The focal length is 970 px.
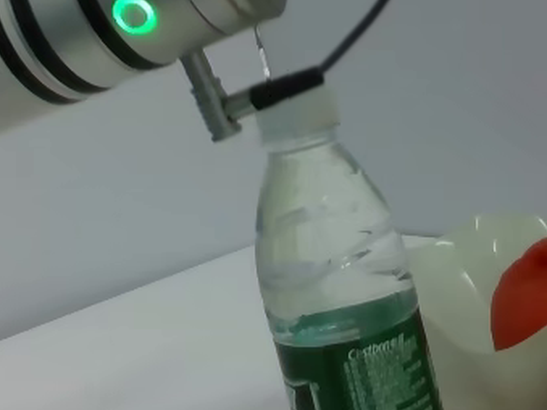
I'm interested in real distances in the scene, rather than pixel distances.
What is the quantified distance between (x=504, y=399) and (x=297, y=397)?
109 millimetres

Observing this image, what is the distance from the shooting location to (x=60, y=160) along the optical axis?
0.862 m

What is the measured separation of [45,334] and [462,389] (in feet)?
1.486

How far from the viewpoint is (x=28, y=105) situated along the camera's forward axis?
0.369 m

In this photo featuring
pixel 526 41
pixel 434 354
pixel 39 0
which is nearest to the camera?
pixel 39 0

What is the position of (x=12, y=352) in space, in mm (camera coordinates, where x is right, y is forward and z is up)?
(-208, 781, -117)

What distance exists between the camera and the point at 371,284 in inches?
14.52

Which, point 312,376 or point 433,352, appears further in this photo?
point 433,352

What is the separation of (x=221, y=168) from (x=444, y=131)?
0.816ft

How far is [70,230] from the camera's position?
871mm

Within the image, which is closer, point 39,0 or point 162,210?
point 39,0

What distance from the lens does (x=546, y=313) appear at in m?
0.443

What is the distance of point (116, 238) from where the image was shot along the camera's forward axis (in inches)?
35.05

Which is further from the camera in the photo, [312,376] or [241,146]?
[241,146]

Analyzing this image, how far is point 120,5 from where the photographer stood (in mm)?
337

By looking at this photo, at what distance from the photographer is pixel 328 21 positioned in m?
0.843

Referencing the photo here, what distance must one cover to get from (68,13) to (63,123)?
533mm

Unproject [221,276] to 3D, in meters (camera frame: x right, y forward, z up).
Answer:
(-0.046, 0.863, -0.063)

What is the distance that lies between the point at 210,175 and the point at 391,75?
0.218m

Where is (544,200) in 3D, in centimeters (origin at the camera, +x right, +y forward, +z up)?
(19.2, 70.1, 0.3)

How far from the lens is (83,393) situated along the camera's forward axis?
647 mm

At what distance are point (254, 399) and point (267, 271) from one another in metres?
0.202

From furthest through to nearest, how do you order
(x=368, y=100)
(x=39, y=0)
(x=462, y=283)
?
(x=368, y=100), (x=462, y=283), (x=39, y=0)
